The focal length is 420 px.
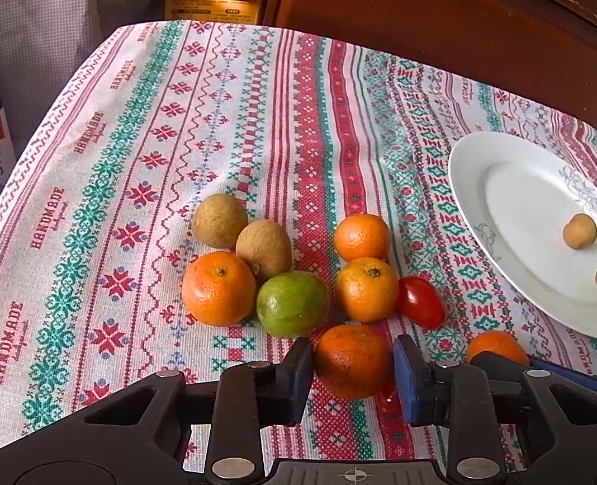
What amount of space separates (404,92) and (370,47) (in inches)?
2.79

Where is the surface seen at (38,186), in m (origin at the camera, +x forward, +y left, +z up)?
(0.202, 0.148, 0.031)

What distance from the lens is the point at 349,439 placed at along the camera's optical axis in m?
0.162

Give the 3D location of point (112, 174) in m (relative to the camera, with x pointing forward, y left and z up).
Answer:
(0.220, 0.108, 0.038)

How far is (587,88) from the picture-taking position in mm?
385

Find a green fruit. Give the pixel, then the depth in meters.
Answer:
(290, 305), 0.172 meters

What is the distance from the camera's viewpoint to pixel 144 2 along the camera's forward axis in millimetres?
454

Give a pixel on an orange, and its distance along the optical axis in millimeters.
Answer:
(354, 371), 137 millimeters

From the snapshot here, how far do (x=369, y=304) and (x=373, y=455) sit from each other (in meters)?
0.068

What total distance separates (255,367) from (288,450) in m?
0.072

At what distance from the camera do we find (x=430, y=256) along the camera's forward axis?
238 mm

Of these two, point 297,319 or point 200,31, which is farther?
point 200,31

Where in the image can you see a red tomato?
[421, 302]

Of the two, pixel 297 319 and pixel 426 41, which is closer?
pixel 297 319

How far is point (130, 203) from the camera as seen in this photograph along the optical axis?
21.5cm

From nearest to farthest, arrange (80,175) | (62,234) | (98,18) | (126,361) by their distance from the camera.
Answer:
(126,361) → (62,234) → (80,175) → (98,18)

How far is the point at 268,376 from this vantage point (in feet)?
0.347

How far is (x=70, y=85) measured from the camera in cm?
27.2

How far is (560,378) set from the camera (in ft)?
0.270

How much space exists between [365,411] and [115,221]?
155 mm
